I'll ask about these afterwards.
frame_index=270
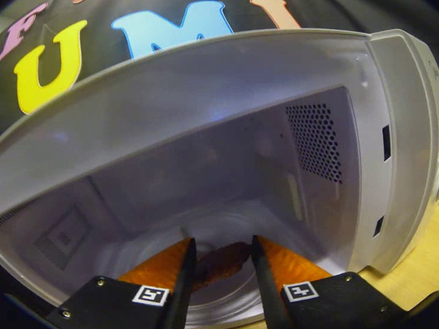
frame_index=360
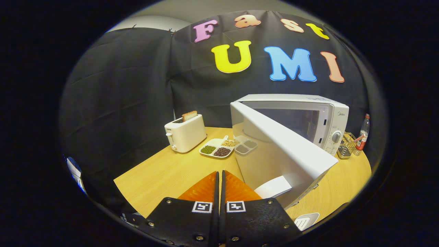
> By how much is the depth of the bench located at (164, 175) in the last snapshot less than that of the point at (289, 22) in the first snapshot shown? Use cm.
9.6 centimetres
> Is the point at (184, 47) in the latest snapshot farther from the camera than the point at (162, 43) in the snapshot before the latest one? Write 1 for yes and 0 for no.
1
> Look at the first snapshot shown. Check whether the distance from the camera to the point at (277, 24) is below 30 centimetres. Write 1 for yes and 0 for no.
0
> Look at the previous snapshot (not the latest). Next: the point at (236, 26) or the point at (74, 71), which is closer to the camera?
The point at (74, 71)
